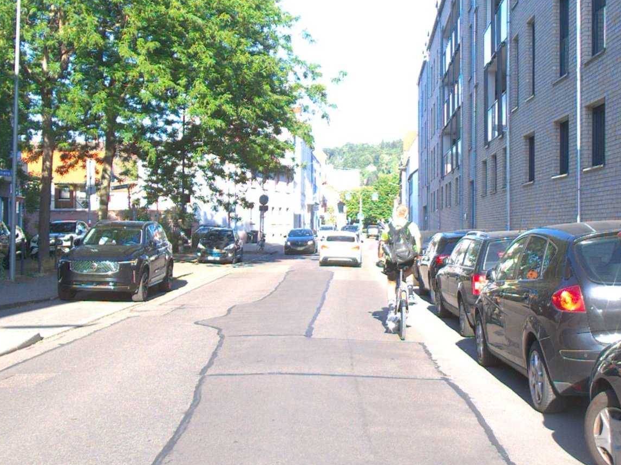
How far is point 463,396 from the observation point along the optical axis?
8.04 meters

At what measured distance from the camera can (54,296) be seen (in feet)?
67.7

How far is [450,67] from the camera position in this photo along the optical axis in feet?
157

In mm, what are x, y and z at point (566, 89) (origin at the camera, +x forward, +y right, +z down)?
(19712, 5793, -3090)

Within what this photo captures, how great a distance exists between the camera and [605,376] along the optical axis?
5.80 m

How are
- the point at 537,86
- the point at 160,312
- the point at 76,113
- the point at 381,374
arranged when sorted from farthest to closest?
the point at 76,113, the point at 537,86, the point at 160,312, the point at 381,374

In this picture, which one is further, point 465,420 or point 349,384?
point 349,384

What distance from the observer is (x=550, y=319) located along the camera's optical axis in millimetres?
7466

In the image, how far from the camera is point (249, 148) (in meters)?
33.2

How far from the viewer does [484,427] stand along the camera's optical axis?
6.86m

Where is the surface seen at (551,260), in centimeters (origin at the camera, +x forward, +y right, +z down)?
(789, 219, 24)

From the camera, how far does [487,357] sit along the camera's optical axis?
10107 mm

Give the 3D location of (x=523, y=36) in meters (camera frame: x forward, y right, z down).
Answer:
(24.13, 5.91, -5.18)

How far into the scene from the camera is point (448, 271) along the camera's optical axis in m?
14.6

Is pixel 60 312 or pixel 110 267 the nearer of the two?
pixel 60 312

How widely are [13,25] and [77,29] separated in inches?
69.4

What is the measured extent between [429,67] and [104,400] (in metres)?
59.1

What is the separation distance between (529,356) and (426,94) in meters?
61.3

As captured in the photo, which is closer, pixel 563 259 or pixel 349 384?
pixel 563 259

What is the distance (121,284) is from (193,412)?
40.8ft

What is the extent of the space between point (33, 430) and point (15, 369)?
11.6 feet

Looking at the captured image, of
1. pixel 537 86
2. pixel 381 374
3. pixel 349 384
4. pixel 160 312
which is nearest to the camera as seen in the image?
pixel 349 384

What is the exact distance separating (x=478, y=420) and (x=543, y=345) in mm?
939
